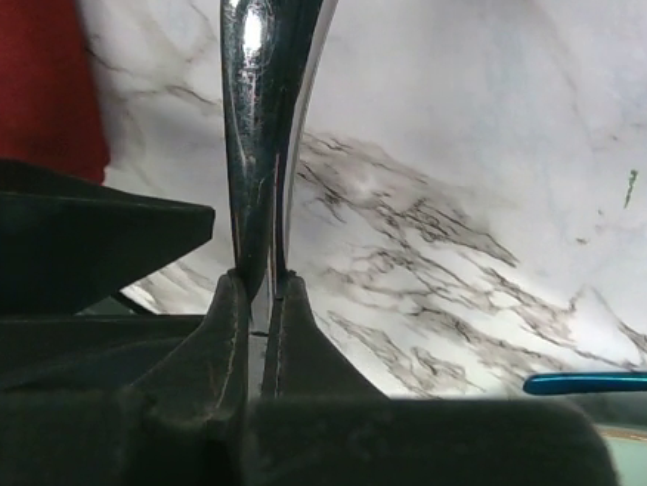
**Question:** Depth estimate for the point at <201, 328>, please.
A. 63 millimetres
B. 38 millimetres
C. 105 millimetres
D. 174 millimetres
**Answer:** C

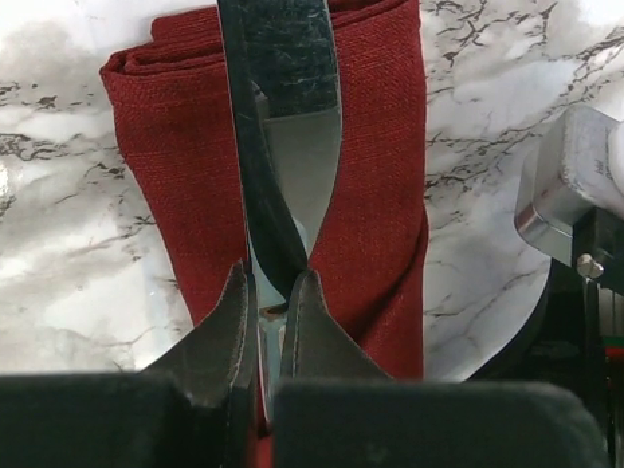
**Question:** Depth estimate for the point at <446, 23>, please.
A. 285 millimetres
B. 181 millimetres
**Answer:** B

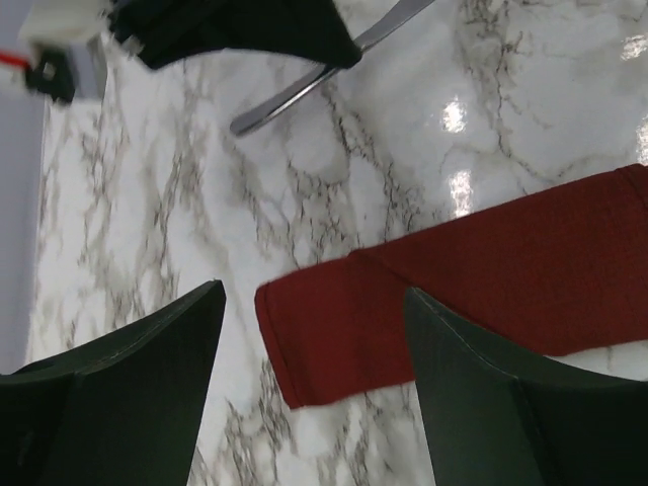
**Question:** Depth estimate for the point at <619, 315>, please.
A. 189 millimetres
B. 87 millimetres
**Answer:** A

